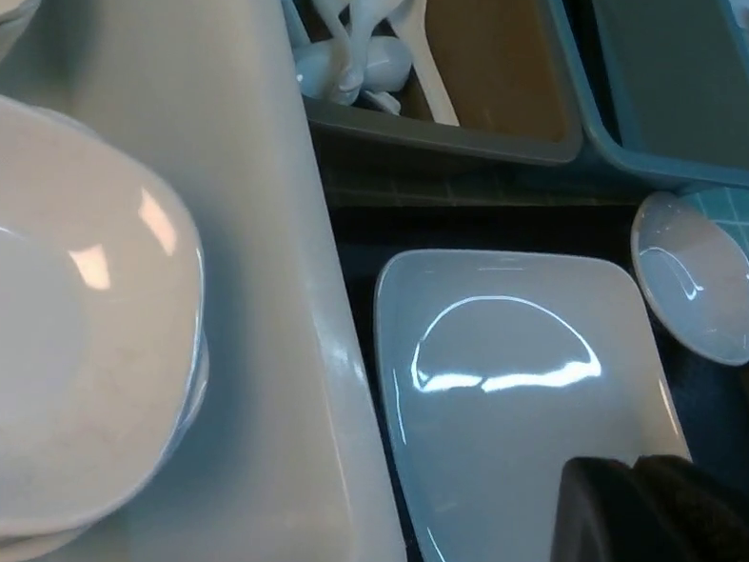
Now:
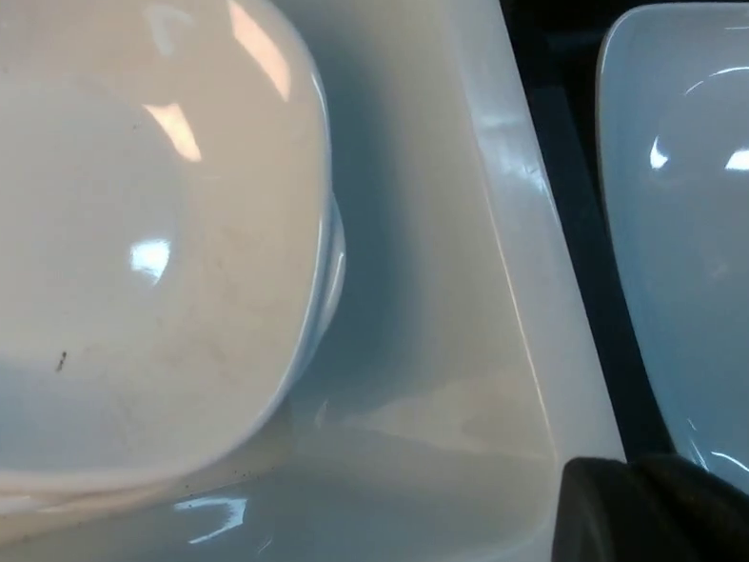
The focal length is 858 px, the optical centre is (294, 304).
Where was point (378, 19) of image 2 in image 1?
[240, 217]
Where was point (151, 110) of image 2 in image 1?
[71, 253]
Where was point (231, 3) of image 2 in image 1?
[143, 189]
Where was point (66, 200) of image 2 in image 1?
out of view
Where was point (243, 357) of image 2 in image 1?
[125, 441]
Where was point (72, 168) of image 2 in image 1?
[2, 287]
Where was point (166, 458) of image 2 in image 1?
[61, 508]
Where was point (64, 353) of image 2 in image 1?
out of view
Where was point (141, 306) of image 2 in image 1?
[43, 398]
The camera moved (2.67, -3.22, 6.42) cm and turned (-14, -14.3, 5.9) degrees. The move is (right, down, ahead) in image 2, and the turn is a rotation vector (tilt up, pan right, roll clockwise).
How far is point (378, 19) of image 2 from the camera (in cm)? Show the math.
Same point in image 1: (240, 217)
Lens distortion: small
With the camera's turn undone = (240, 217) rotated by (14, 14.3, -5.9) degrees = (439, -13)
Parallax in x = 439 - 378 = 61 px
Pixels from centre = 439 - 294 = 145 px
Depth = (focal length · move right - pixels from centre · move ahead) / parallax = (858 · 2.67 - 145 · 6.42) / 61 = (2290.86 - 930.9) / 61 = 1359.96 / 61 = 22.3 cm
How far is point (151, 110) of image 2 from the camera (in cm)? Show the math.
Same point in image 1: (71, 253)
Lens distortion: small
With the camera's turn undone = (71, 253) rotated by (14, 14.3, -5.9) degrees = (271, 53)
Parallax in x = 271 - 151 = 120 px
Pixels from centre = 271 - 294 = -23 px
Depth = (focal length · move right - pixels from centre · move ahead) / parallax = (858 · 2.67 - (-23) · 6.42) / 120 = (2290.86 - (-147.66)) / 120 = 2438.52 / 120 = 20.3 cm
